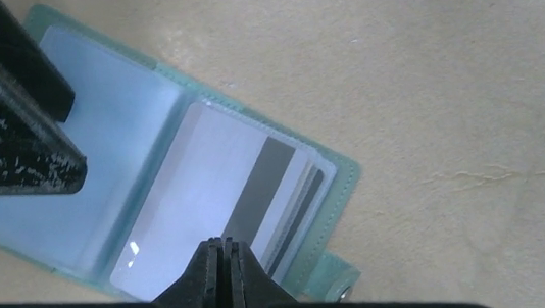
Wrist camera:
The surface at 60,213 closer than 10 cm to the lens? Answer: No.
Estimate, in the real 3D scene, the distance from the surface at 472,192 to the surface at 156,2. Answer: 16.5 cm.
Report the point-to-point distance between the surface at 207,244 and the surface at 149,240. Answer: 6.0 cm.
